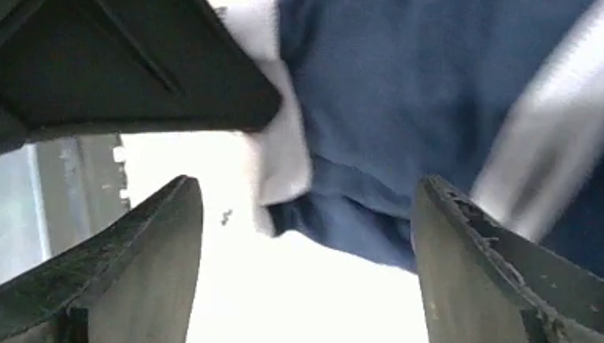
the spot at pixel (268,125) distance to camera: 0.216m.
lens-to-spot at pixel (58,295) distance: 0.086m.
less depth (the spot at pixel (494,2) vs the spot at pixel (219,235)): The spot at pixel (494,2).
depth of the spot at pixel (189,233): 0.136m.
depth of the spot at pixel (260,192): 0.227m.
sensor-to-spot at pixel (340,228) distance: 0.212m.
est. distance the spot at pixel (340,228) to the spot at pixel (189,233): 0.083m.
